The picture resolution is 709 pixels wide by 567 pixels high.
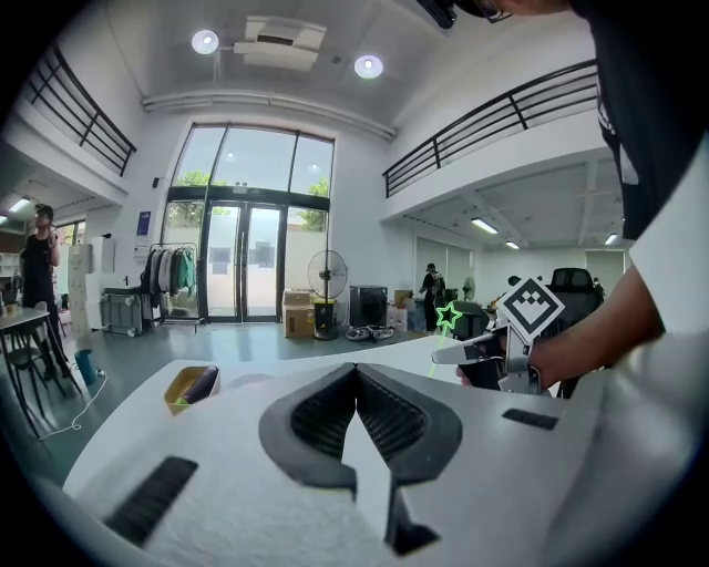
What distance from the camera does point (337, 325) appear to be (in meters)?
3.462

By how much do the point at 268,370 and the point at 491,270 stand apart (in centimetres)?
691.2

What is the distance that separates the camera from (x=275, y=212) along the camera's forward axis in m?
3.190

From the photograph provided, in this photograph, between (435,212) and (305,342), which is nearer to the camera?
(305,342)

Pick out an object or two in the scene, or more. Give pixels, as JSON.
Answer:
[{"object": "star", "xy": [448, 317]}]

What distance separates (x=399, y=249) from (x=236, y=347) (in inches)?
159.49

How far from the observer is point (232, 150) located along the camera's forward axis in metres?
2.587

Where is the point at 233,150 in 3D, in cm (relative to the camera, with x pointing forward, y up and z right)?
(259.8, 289.6, -265.1)

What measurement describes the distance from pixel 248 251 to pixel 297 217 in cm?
125.6

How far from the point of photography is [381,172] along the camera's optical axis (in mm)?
3910

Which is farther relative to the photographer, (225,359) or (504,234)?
(504,234)

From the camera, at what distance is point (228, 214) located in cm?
275.9

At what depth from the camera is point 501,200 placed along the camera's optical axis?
249.3 centimetres

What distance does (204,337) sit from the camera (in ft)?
6.890

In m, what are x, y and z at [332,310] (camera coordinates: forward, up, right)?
(3.165, -0.548, -0.415)

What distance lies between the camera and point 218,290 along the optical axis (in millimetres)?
2776

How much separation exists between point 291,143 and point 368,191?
2.200 m

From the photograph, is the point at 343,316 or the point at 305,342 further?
the point at 343,316
